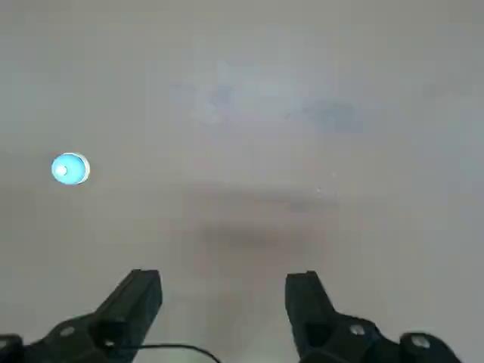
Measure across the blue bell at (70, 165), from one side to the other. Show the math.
True span ≈ 6.1 cm
Edges: (70, 153), (70, 184)
Apparent span = 184 - 153 = 31 px
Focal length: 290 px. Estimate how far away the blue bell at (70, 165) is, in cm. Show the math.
Distance = focal length × true span / apparent span = 290 × 6.1 / 31 = 57.1 cm
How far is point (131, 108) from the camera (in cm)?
56.1
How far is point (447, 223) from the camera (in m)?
0.595
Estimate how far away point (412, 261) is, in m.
0.610
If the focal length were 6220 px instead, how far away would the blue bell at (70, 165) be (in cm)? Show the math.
Distance = focal length × true span / apparent span = 6220 × 6.1 / 31 = 1223.9 cm
